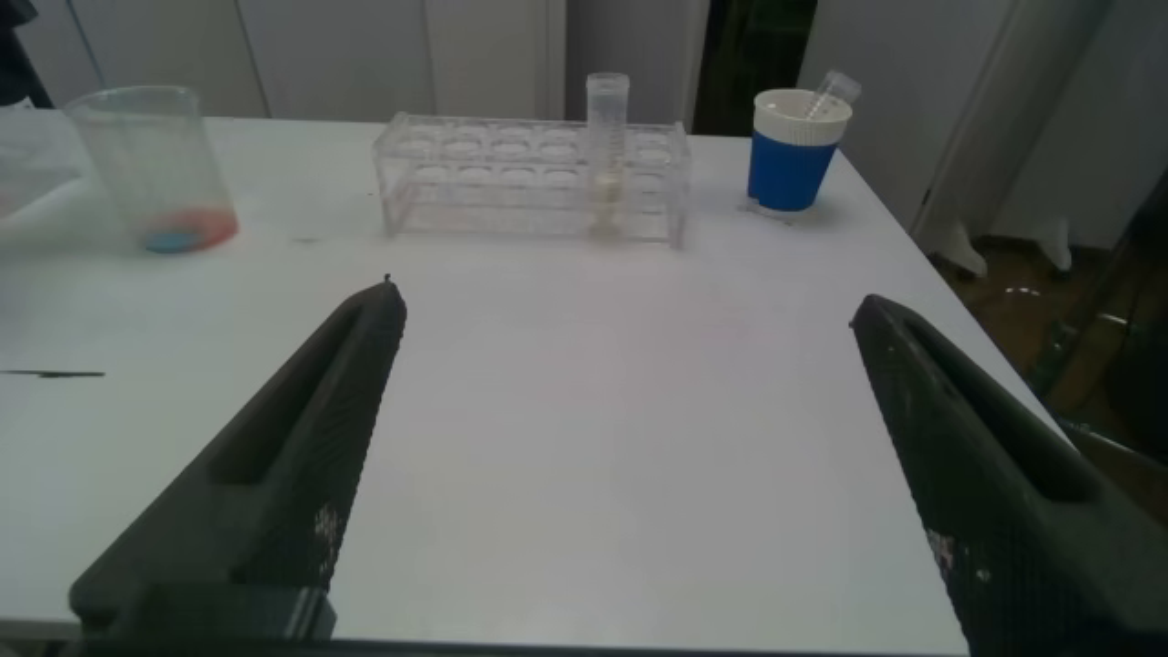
Question: In this image, is the blue-and-white paper cup narrower than 0.03m? Format: JSON
Answer: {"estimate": false}

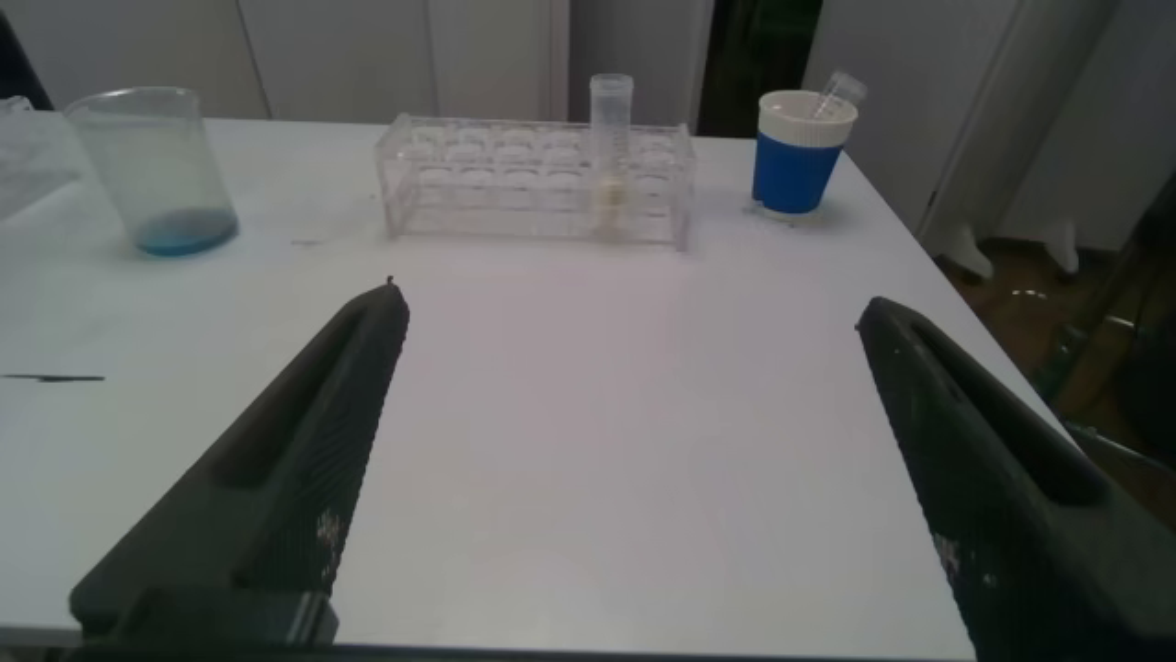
Question: In this image, is the blue paper cup narrower than 0.03m? Format: JSON
Answer: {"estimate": false}

